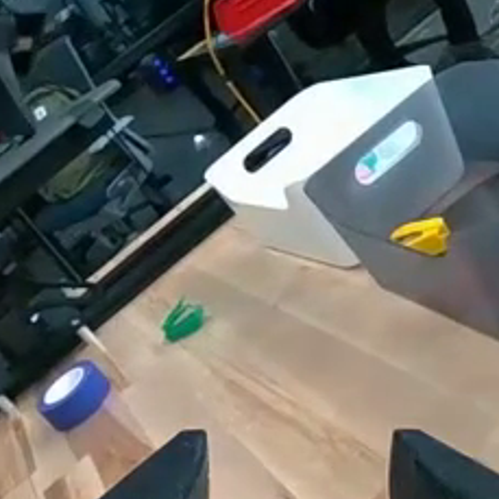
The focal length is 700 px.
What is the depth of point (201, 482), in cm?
9.0
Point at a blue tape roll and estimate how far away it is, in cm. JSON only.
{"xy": [77, 393], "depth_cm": 57.8}
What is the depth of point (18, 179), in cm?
115.2
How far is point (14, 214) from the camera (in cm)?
116.6
